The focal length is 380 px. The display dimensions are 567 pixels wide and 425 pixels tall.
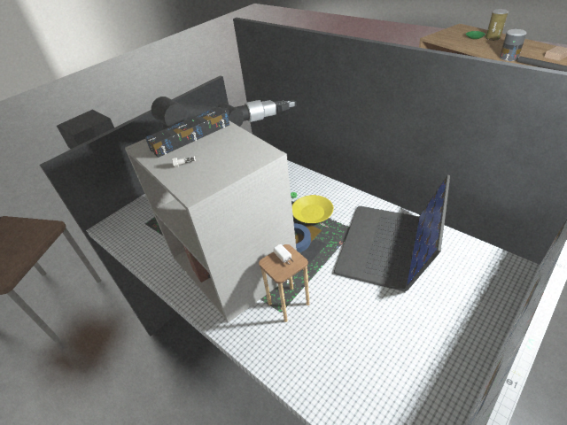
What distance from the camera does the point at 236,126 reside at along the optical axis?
988 mm

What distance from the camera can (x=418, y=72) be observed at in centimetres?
114.5

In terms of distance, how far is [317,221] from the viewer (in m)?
1.279

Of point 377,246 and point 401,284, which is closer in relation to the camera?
point 401,284

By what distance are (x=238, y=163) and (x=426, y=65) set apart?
0.672 metres

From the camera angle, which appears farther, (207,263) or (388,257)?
(388,257)

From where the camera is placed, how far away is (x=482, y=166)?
3.871 feet

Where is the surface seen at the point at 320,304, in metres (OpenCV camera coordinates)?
(0.104, 0.260, 1.062)

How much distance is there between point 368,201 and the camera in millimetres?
1363

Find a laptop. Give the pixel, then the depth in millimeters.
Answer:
(393, 243), 1186 millimeters

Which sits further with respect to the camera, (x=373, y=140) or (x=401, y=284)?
(x=373, y=140)

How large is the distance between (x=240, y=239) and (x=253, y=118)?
0.659m

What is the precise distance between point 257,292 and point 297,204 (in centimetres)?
41.1

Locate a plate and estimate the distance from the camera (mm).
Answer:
[312,209], 1353 mm

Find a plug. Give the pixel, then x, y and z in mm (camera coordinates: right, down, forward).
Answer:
(283, 253), at (-1, 104, 943)

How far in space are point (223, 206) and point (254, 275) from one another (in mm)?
277

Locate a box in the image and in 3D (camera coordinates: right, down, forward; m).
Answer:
(187, 131), at (-0.236, -0.199, 0.923)

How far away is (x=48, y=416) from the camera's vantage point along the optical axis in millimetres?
1637

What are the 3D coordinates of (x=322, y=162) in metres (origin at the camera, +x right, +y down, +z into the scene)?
(0.171, -0.222, 1.666)

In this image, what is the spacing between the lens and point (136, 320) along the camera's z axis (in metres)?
1.962

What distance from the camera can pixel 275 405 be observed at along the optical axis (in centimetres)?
158.4
